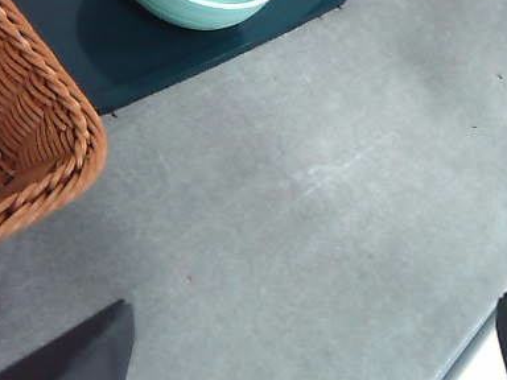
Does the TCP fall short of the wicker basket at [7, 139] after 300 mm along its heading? No
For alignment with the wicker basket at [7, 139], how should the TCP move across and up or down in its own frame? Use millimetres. 163 mm to the left, 24 mm down
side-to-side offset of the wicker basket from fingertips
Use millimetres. 163 mm to the left
